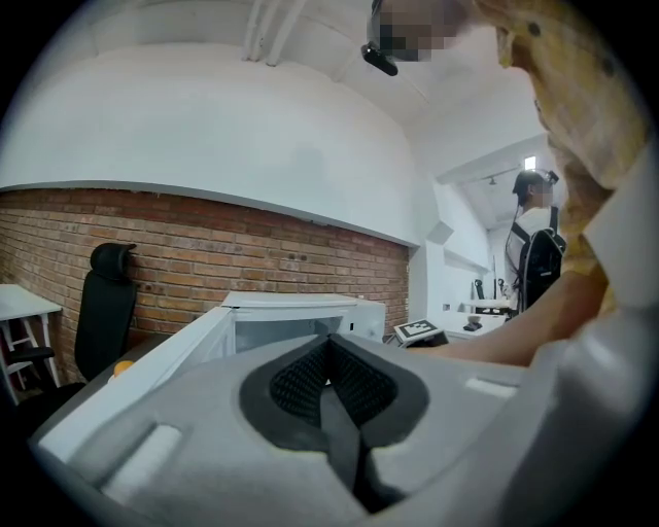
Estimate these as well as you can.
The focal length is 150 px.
Operator: Say whether pixel (368, 246) sits closer to the lens than pixel (326, 297) does.
A: Yes
B: No
Robot: B
Operator: Say whether pixel (386, 266) sits closer to the lens than pixel (325, 186) does.
A: Yes
B: No
Robot: B
Operator: Say whether pixel (359, 176) sits closer to the lens than pixel (437, 259) does.
A: No
B: Yes
Robot: B
Operator: depth from camera for pixel (441, 290)
A: 75 inches
B: 52 inches
Robot: B
Operator: I want to know how far pixel (368, 246) is from pixel (326, 297).
A: 19 inches
B: 29 inches
Robot: B
